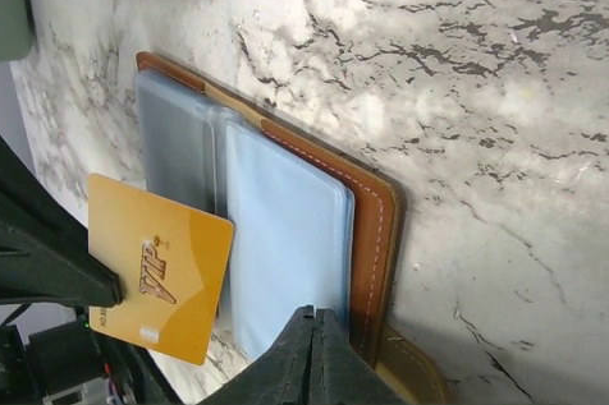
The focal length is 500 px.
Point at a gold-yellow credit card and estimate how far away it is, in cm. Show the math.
Location: (168, 249)
Opposite edges: (88, 250), (218, 292)
Size in pixels = √((218 − 88)² + (292 − 250)²) = 137 px
True size ≈ 5.4 cm
Depth = focal length × true size ÷ size in pixels = 500 × 5.4 ÷ 137 = 19.7 cm
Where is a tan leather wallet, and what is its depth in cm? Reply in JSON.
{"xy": [406, 368], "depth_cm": 13.5}
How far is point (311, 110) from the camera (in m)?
0.141
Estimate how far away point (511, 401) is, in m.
0.112
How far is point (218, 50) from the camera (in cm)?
17.3
